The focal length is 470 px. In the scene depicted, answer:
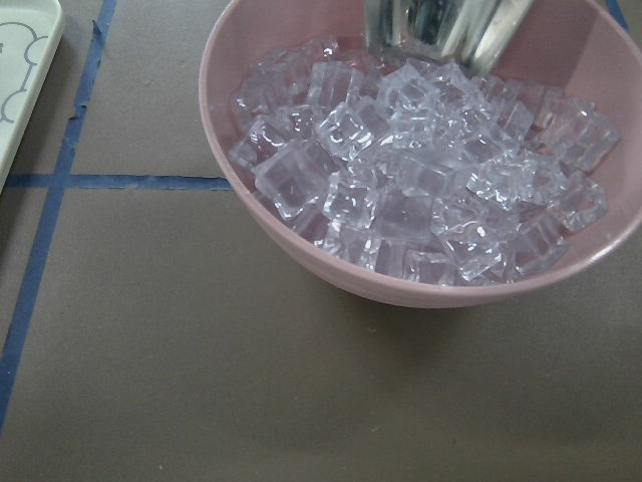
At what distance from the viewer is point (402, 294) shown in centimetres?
17.3

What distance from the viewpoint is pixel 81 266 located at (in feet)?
0.86

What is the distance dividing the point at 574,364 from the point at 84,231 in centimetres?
28.2

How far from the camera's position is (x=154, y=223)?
27.4cm

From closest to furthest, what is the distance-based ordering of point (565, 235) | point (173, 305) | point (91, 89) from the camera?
1. point (565, 235)
2. point (173, 305)
3. point (91, 89)

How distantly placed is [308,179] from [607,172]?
0.14m

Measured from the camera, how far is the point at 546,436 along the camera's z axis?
0.23 metres

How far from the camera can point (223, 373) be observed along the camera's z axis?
24.0cm

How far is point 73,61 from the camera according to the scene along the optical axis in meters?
0.33

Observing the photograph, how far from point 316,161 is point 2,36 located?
0.28 meters

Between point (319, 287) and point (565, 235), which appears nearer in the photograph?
point (565, 235)

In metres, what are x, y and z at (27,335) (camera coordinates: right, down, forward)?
(-0.154, 0.048, 0.243)

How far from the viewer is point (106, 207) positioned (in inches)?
10.92

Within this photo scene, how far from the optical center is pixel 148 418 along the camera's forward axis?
0.23m

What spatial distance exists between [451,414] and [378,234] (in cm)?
10.4

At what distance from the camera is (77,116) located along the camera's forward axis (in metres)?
0.30

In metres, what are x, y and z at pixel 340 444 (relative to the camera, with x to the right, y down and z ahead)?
(0.009, 0.098, 0.227)

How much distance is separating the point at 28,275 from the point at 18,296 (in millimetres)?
13

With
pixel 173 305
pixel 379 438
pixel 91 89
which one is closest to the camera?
pixel 379 438

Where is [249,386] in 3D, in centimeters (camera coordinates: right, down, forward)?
(-3.7, 7.2, 23.7)

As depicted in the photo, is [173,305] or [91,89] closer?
[173,305]

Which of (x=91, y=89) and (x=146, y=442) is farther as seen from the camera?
(x=91, y=89)

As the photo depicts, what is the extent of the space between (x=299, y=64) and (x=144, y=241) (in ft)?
0.43
